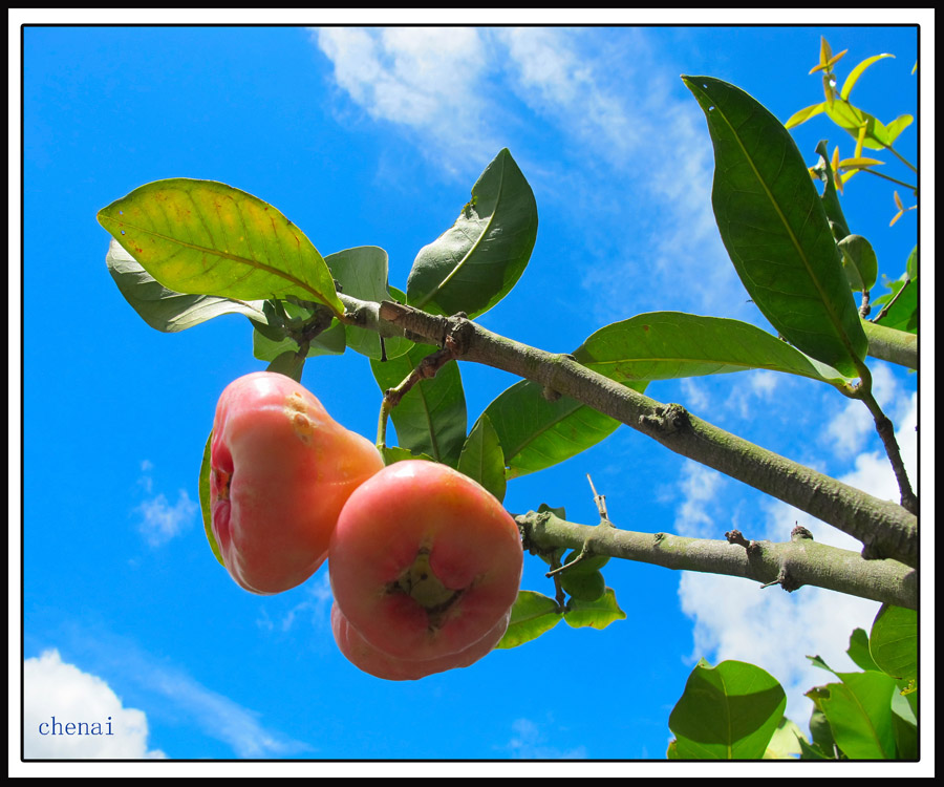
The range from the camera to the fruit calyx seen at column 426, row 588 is 21 cm.
